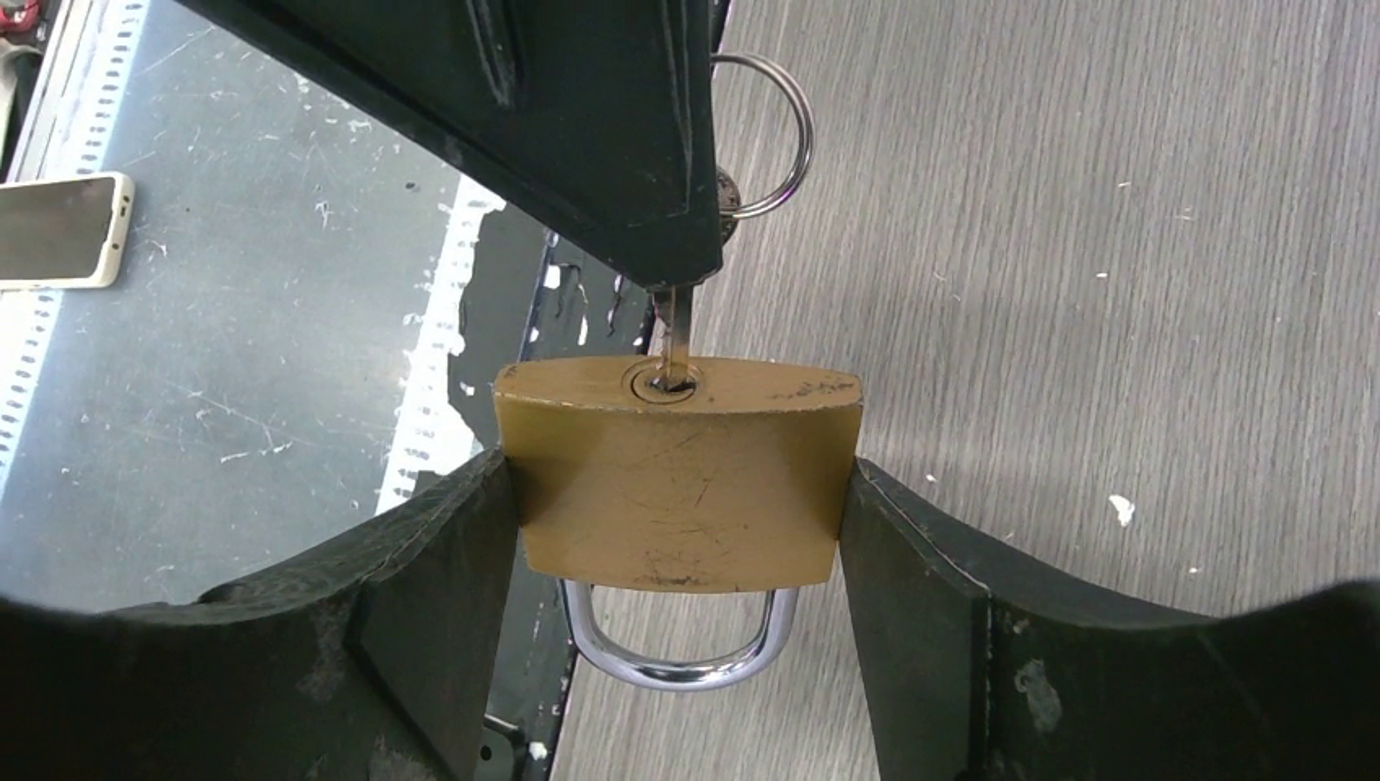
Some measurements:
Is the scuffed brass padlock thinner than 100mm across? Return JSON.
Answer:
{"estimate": true}
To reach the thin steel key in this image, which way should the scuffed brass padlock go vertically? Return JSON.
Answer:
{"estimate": "up"}
